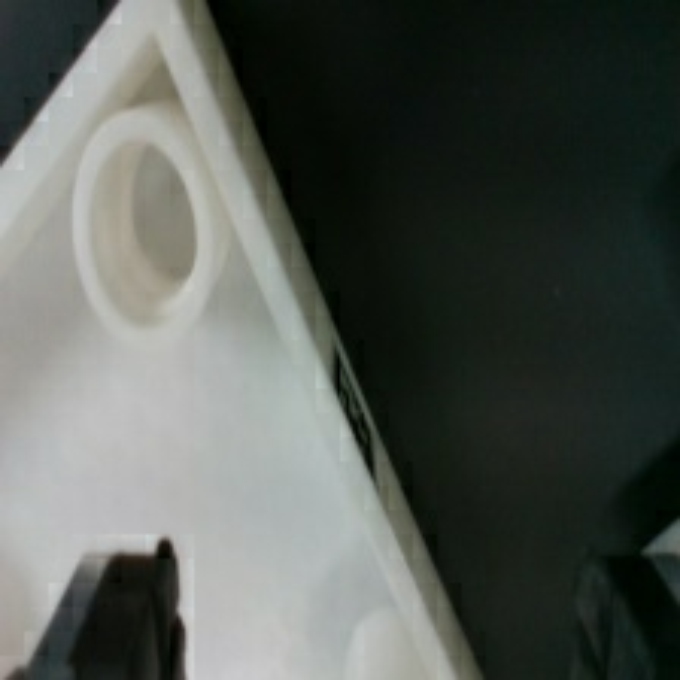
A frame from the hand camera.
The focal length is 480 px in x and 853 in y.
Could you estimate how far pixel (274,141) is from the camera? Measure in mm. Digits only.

141

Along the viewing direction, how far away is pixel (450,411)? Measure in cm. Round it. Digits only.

16

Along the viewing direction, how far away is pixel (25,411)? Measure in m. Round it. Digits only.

0.15

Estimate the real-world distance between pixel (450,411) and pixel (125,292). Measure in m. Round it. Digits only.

0.10

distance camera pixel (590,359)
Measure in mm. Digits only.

158

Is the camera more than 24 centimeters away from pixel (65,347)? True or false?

false

